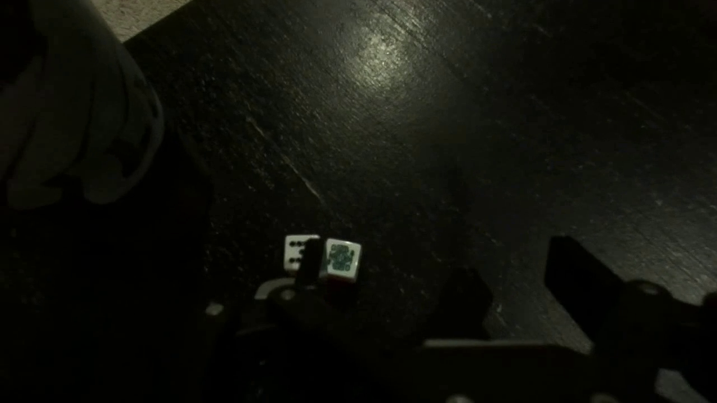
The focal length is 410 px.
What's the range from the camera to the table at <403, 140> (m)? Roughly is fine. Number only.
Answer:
0.22
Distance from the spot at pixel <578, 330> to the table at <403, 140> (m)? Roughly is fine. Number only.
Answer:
0.12
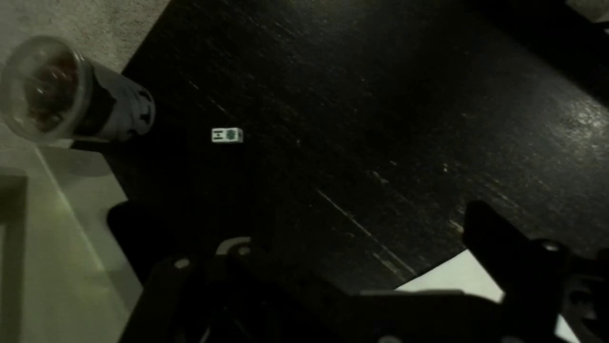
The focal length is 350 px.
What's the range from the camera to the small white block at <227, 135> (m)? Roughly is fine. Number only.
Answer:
0.40
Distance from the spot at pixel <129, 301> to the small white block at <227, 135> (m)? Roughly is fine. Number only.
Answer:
0.20
